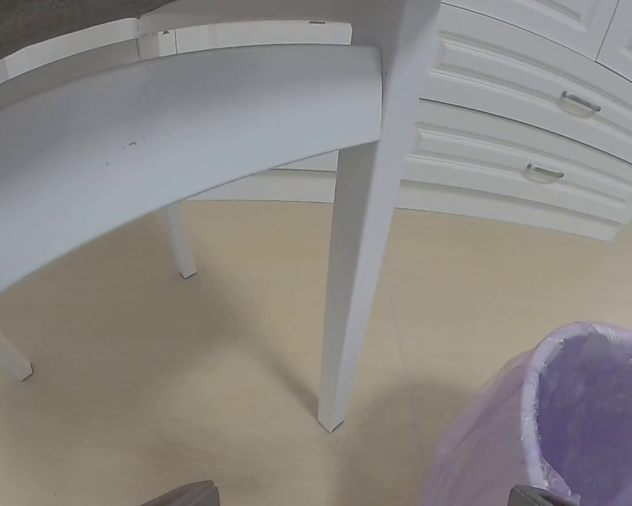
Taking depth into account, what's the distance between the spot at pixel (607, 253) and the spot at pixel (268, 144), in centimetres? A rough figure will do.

About 107 centimetres.

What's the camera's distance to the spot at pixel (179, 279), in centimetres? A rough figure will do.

About 56 centimetres.

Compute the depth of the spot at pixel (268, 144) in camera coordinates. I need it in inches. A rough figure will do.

About 4 inches.

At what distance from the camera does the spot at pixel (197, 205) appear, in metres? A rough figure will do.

About 0.75 metres.

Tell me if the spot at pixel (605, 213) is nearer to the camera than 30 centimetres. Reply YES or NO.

NO.

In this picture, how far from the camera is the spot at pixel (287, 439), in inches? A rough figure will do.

About 14 inches.

